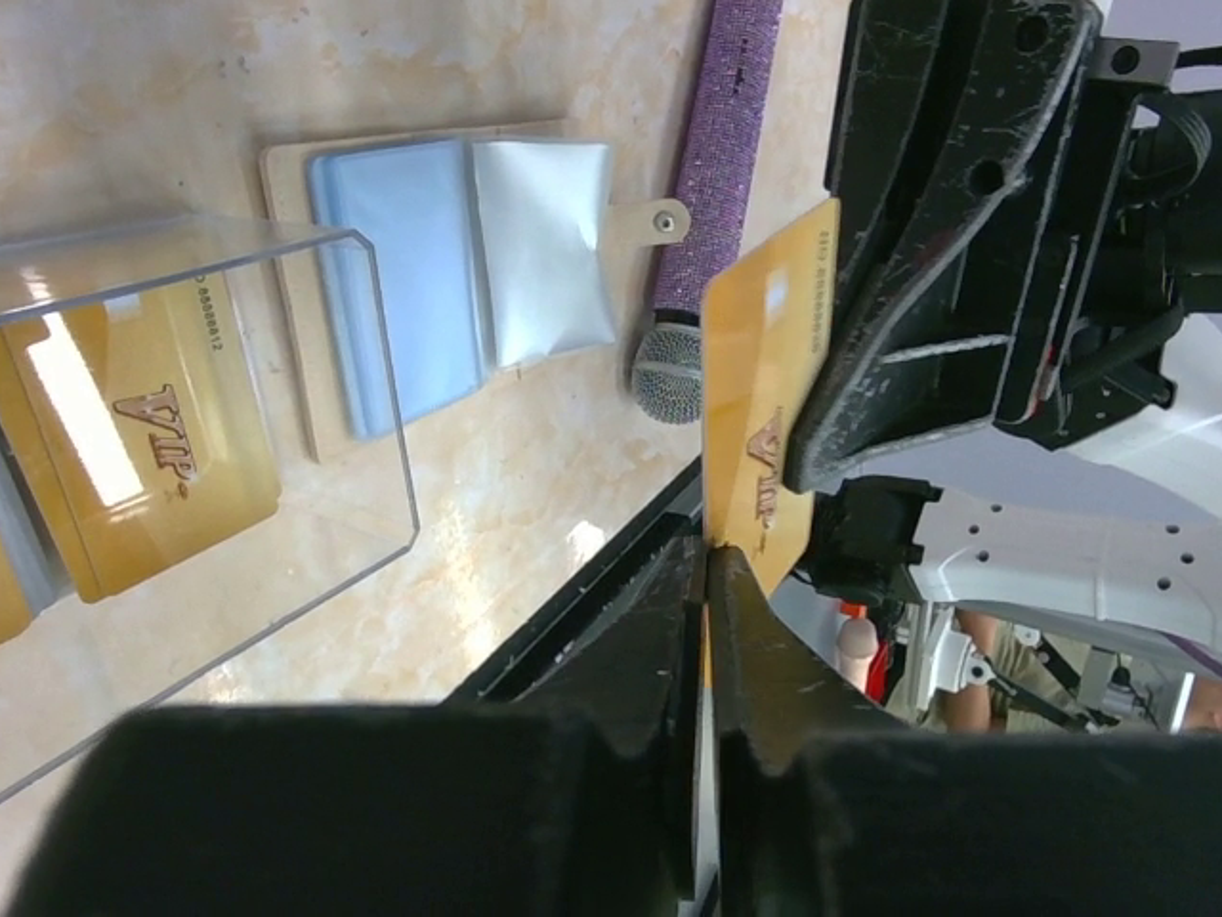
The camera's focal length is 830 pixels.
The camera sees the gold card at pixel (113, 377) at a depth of 8 in.
